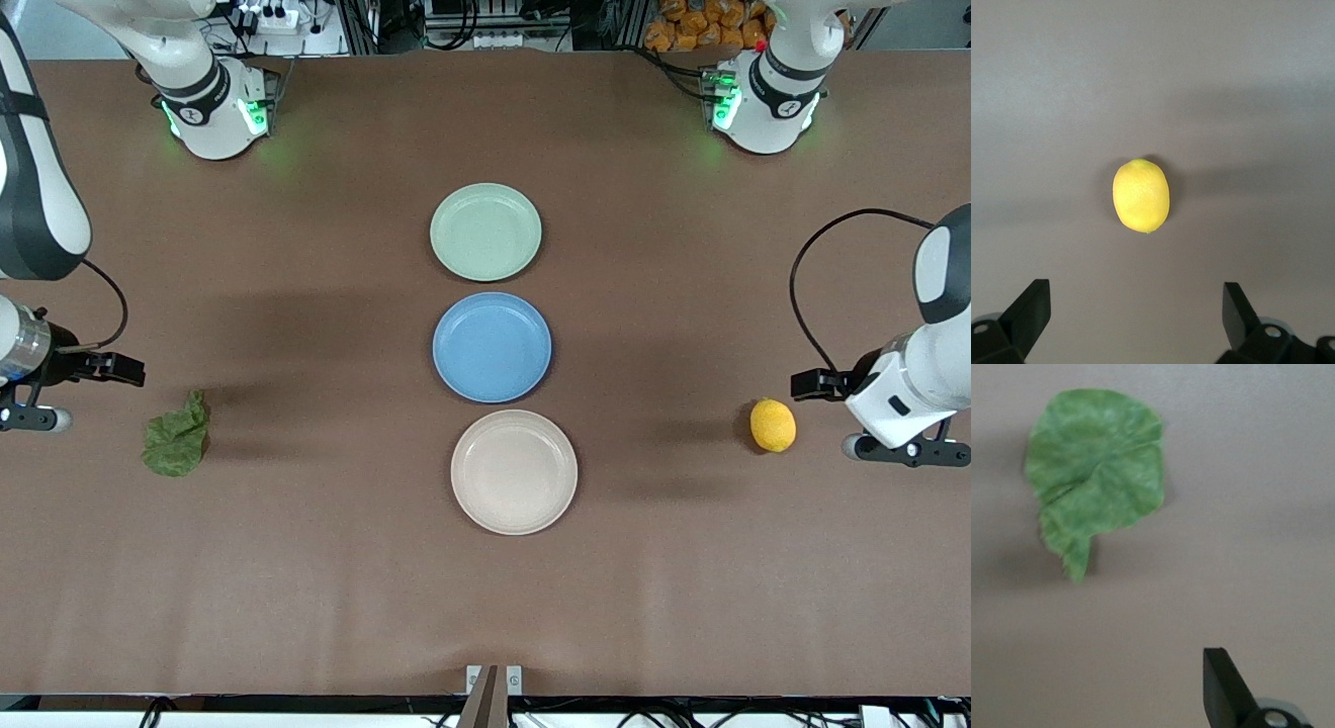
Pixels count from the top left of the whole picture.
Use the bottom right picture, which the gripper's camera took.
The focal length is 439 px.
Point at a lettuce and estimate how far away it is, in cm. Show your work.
Location: (1093, 475)
Edge pixels: (1031, 485), (1163, 485)
Apparent size = 1163 − 1031 = 132 px
Real size ≈ 10.1 cm
Distance = focal length × real size / apparent size = 439 × 10.1 / 132 = 33.6 cm
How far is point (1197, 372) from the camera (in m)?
0.32
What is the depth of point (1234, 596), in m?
0.36
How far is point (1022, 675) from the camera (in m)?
0.38
